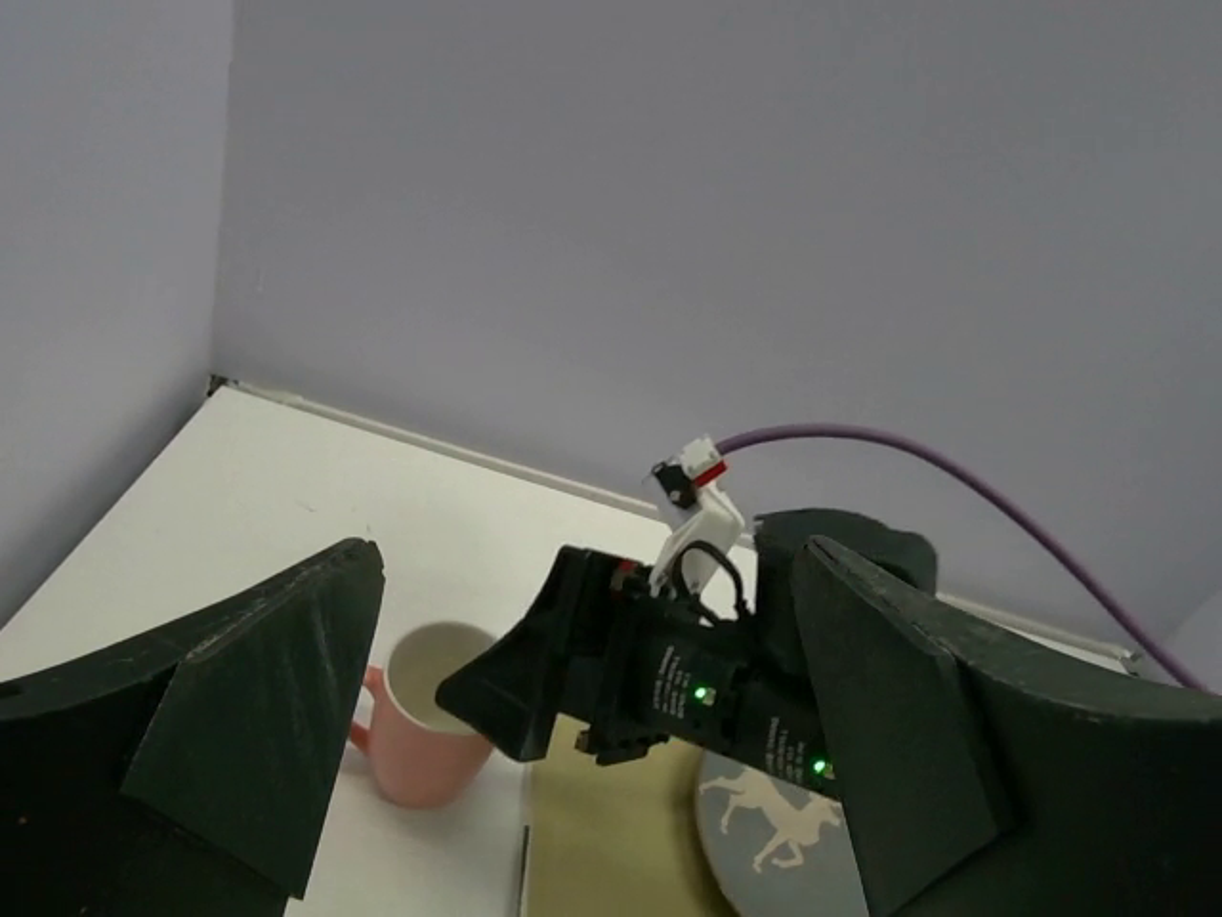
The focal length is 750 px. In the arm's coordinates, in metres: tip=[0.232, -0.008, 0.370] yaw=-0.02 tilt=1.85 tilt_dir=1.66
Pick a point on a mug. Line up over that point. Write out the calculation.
Mug: pixel (426, 755)
Spot straight below the gripper: below the picture
Gap right in the picture ≈ -0.001 m
Gap up in the picture ≈ 0.146 m
Picture right, in the arm's axes = (cos(yaw), sin(yaw)) = (cos(-0.02), sin(-0.02)) = (1.000, -0.020)
Picture up, in the arm's axes = (-sin(yaw), cos(yaw)) = (0.020, 1.000)
Move = gap right * picture right + gap up * picture up = -0.001 * (1.000, -0.020) + 0.146 * (0.020, 1.000) = (0.002, 0.146) m
Goal = tip + move = (0.232, -0.008) + (0.002, 0.146) = (0.234, 0.138) m
Distance to move = sqrt(0.002^2 + 0.146^2) = 0.146 m
Lined up before moving (within 0.02 m)? 0.146 >= 0.02, so no
